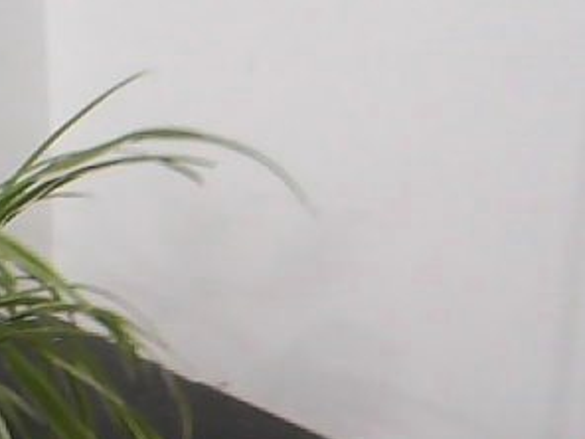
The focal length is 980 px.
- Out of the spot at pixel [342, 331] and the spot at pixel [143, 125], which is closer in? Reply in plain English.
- Closer: the spot at pixel [342, 331]
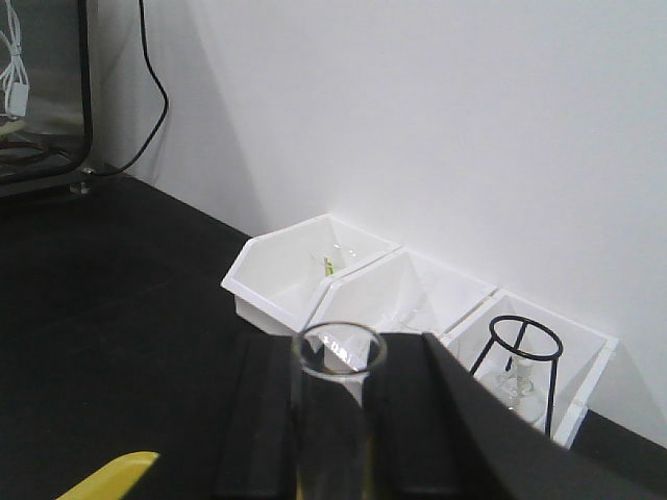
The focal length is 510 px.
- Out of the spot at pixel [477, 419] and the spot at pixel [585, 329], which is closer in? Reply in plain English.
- Closer: the spot at pixel [477, 419]
